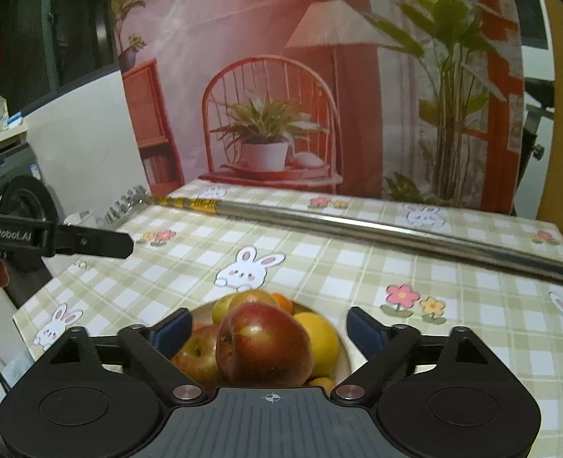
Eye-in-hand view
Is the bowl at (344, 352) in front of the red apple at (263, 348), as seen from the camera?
nope
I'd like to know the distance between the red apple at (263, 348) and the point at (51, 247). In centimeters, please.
My estimate is 19.3 centimeters.
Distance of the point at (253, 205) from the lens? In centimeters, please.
It's about 51.0 centimeters away.
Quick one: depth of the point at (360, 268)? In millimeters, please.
Approximately 364 millimeters.
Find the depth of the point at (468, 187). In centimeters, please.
It's 63.0 centimeters away.
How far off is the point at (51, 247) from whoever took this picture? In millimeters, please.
That's 168 millimeters.
